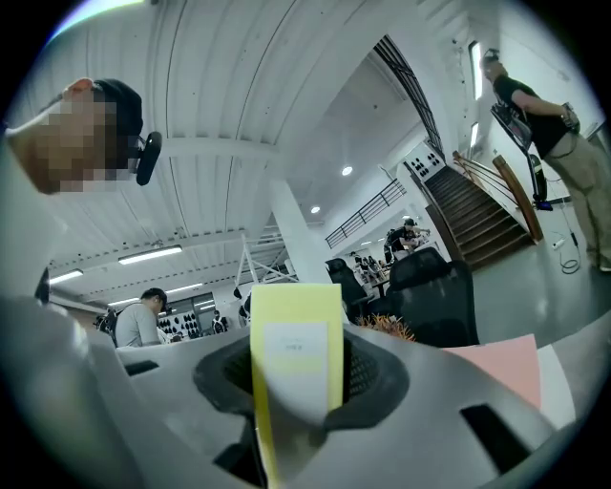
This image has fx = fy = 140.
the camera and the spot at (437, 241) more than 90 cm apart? yes
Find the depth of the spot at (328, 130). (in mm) 4031 mm
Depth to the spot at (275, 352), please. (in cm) 7.3 cm
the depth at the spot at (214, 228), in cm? 244.7 cm
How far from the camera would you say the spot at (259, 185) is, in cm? 201.2 cm
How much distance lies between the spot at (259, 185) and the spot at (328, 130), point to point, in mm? 3916 mm
